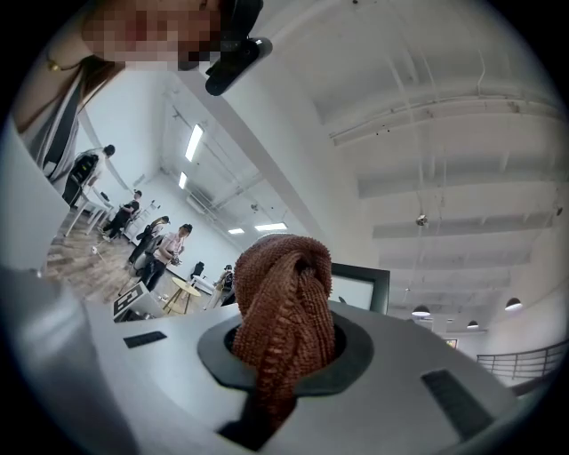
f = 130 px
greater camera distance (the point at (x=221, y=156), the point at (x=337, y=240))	The point at (x=221, y=156)
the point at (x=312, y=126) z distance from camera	1.5 m
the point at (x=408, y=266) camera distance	3.3 m
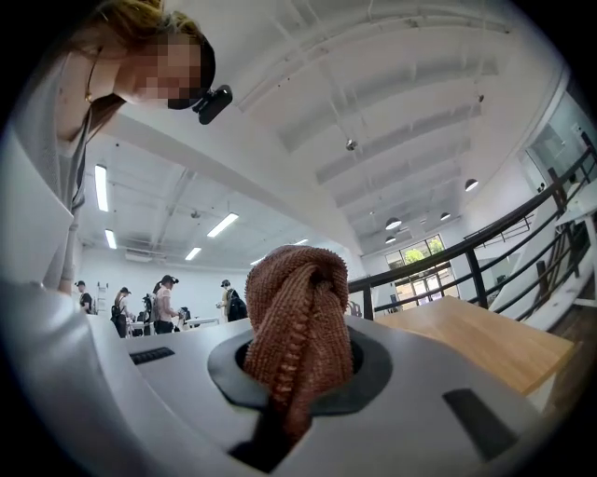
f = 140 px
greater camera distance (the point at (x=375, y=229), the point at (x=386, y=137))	The point at (x=375, y=229)
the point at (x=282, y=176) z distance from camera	2.0 m
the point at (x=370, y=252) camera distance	7.4 m
